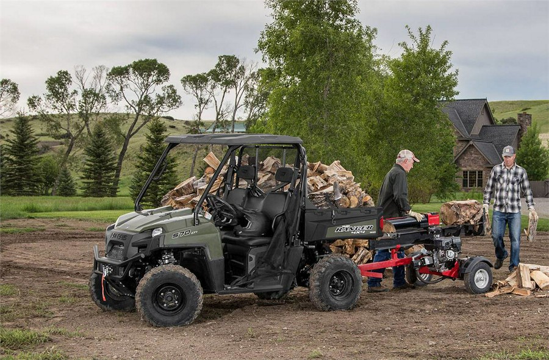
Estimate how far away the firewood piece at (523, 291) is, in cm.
1028.1
